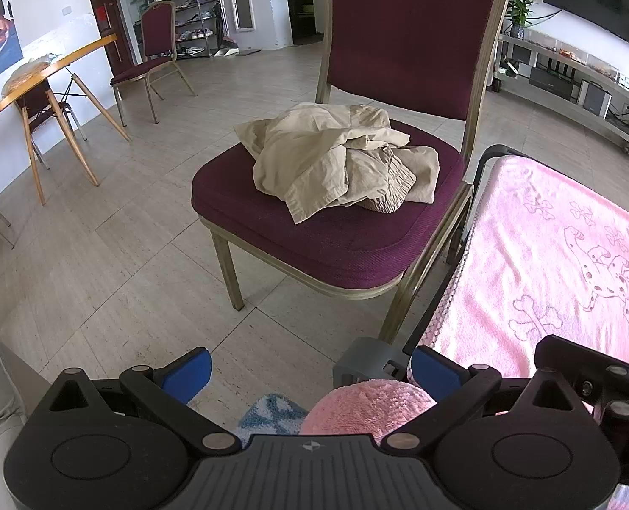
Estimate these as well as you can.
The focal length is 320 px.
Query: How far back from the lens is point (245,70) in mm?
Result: 2672 mm
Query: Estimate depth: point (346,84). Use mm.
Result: 660 mm
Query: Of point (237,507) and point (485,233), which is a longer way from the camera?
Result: Point (485,233)
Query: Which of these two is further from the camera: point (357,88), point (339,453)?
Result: Point (357,88)
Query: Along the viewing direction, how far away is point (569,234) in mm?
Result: 443 mm
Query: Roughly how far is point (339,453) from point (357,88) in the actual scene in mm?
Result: 737 mm
